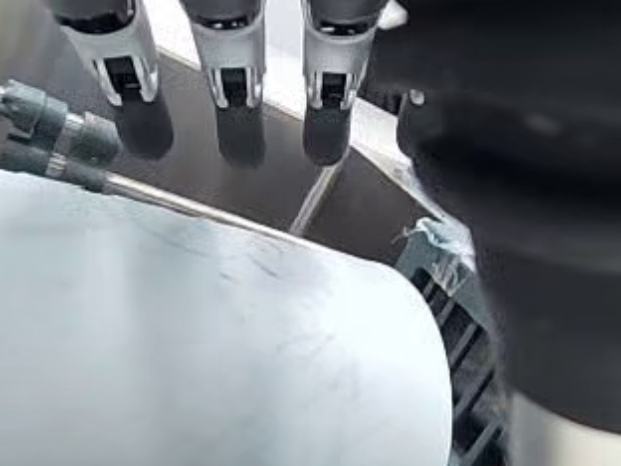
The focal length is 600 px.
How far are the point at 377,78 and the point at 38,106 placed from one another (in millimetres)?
102

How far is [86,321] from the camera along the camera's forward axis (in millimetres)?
90

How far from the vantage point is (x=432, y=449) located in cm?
11.6

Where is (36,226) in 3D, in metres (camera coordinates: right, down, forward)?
(-0.042, -0.001, 0.097)

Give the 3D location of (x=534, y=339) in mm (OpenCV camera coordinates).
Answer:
(25, 12, 66)

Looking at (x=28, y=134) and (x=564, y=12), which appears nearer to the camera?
(x=564, y=12)

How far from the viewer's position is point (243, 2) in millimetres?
116

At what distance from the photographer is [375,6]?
0.112m

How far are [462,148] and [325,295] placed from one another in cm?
5.7

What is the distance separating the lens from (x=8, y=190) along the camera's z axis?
100mm

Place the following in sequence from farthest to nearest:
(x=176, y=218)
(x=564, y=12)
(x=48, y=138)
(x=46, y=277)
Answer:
1. (x=48, y=138)
2. (x=176, y=218)
3. (x=46, y=277)
4. (x=564, y=12)

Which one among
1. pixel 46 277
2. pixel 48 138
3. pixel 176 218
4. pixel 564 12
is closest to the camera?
pixel 564 12

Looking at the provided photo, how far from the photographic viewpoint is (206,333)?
0.099 metres

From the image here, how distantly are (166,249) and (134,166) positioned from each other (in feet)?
0.900

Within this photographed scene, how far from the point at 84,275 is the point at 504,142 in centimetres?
6.5

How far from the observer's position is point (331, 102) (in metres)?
0.160

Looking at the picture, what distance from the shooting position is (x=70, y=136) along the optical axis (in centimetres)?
14.8

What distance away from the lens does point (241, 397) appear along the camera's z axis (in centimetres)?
9.9

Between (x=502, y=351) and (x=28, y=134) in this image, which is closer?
(x=502, y=351)

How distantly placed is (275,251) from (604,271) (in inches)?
2.81

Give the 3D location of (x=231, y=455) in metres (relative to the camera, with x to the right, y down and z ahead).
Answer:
(-0.012, 0.034, 0.097)

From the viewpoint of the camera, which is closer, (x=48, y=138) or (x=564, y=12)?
(x=564, y=12)
